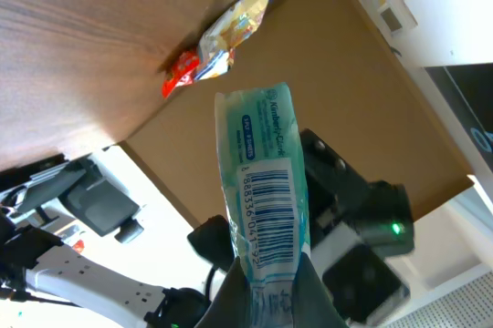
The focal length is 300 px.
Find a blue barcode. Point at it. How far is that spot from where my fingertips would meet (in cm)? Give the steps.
Where the fingertips would meet: pixel (271, 269), depth: about 9.5 cm
Blue barcode: pixel (272, 217), depth: about 7.3 cm
Ahead = object depth - fingertip depth = 7.3 - 9.5 = -2.2 cm
Right of the fingertips: about 0.0 cm
Down from the fingertips: about -2.1 cm
Distance = sqrt(ahead^2 + right^2 + down^2) = sqrt((-2.2)^2 + 0.0^2 + (-2.1)^2) = 3.0 cm
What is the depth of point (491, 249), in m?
1.231
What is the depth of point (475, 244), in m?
1.324
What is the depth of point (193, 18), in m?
0.486
